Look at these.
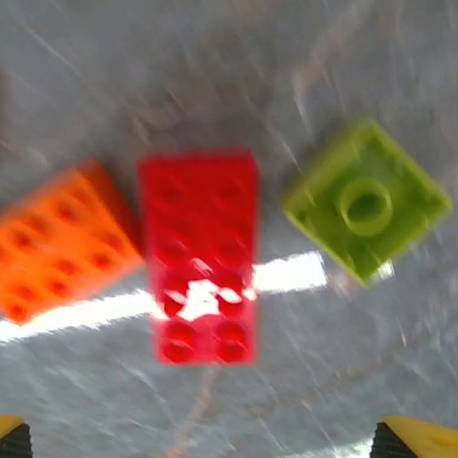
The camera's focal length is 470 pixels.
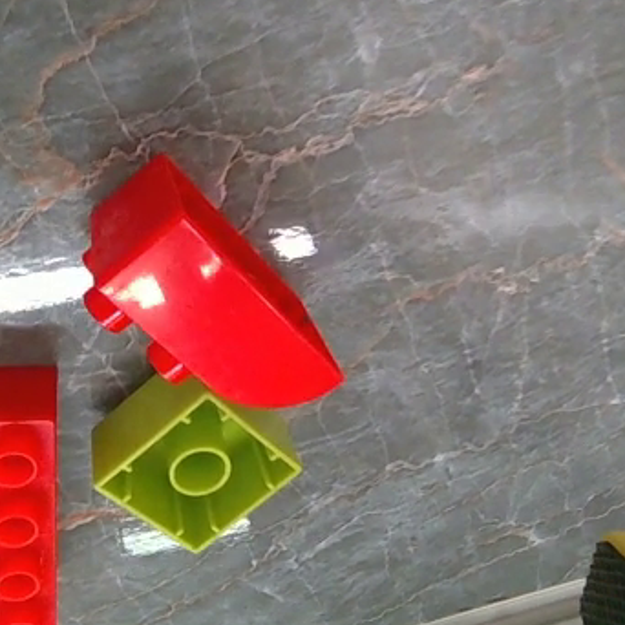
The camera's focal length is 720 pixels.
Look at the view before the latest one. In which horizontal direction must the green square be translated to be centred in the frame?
left
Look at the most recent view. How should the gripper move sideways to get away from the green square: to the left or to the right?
right
